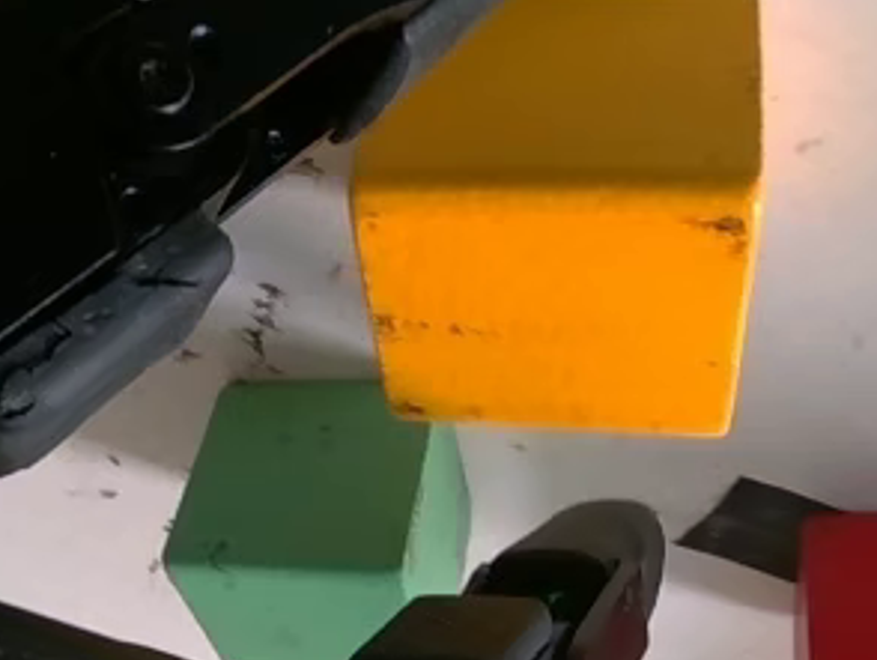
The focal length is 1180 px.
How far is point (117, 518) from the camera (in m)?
0.306
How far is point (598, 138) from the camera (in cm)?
14.5
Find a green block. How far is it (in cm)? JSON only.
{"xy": [323, 515], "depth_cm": 22.5}
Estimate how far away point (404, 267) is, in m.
0.156
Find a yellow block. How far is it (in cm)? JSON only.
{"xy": [556, 195], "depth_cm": 14.3}
